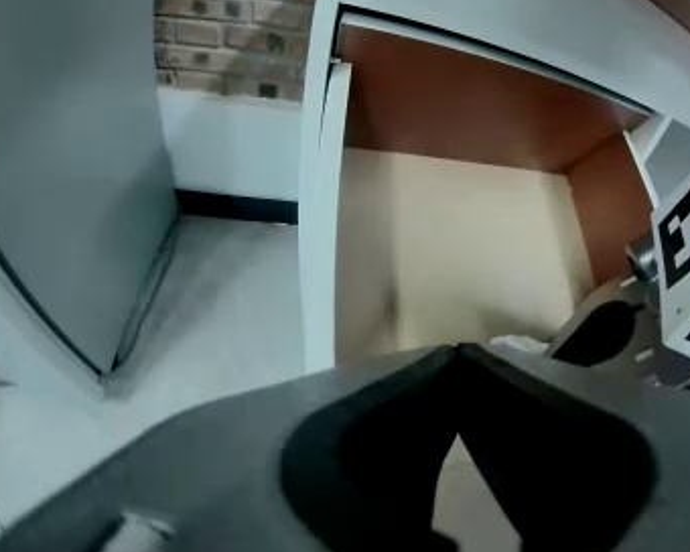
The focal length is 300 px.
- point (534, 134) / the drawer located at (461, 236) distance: 4.9 inches
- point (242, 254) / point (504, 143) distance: 29.7 inches
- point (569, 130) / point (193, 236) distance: 35.7 inches
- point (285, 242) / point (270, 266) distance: 3.0 inches
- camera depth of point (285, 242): 34.9 inches
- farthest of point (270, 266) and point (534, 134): point (270, 266)
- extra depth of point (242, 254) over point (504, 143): 24.4 inches
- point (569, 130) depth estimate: 8.4 inches
